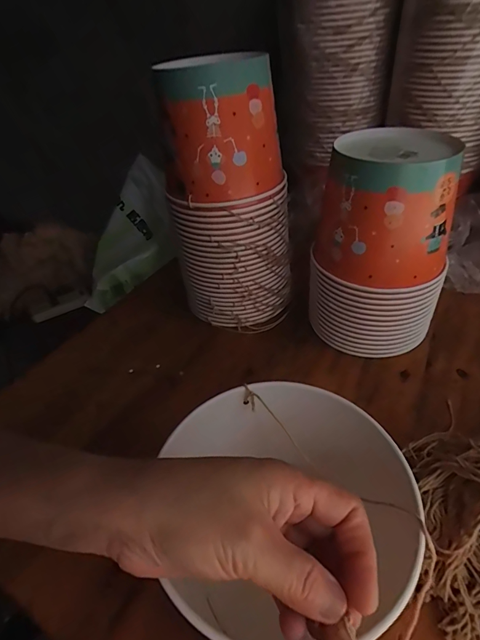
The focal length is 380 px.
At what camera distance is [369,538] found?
18.2 cm

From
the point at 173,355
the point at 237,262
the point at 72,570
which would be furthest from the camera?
the point at 173,355

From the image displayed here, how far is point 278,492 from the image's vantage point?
17.9cm

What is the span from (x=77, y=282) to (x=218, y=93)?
2.628 ft

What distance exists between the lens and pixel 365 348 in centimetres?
48.1

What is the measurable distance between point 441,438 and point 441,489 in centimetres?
5.7

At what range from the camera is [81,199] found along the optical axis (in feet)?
4.166

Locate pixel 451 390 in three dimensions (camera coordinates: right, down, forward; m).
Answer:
(0.241, 0.080, 0.432)

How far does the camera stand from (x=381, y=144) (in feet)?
1.313

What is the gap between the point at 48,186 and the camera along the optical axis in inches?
45.13

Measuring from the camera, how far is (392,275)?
408 mm

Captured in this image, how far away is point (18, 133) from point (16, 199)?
1.632 ft

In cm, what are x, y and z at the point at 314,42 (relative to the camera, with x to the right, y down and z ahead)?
(10.2, -38.2, 52.2)

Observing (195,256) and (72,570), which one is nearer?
(72,570)

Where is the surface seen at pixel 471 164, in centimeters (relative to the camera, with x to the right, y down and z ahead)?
(34.9, -23.6, 57.3)

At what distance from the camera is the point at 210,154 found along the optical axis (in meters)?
0.395

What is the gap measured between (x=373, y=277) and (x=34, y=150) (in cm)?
92.2

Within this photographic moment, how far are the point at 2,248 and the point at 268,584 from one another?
111.6cm

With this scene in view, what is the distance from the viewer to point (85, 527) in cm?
17.8

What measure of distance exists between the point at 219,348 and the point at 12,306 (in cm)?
77.0

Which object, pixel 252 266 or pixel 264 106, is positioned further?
pixel 252 266

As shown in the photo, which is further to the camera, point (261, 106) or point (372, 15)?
point (372, 15)

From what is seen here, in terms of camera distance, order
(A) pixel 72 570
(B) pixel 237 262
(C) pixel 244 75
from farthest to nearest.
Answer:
(B) pixel 237 262, (C) pixel 244 75, (A) pixel 72 570
